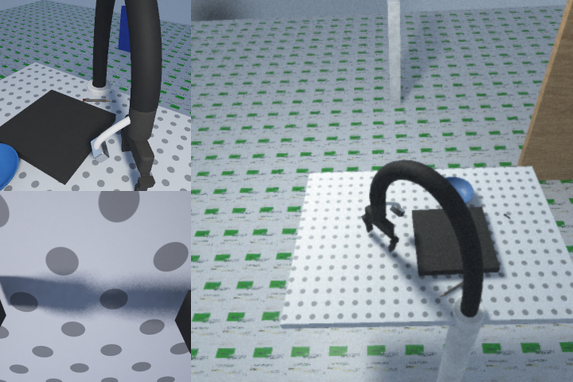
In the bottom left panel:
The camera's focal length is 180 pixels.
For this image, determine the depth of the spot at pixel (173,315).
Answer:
123 mm
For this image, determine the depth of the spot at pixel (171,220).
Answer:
83 mm
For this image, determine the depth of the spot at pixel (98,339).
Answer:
139 mm
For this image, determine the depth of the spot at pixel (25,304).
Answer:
114 mm
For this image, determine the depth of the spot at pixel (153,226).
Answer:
84 mm
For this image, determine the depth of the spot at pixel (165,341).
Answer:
142 mm
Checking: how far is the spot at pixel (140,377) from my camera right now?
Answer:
180 mm
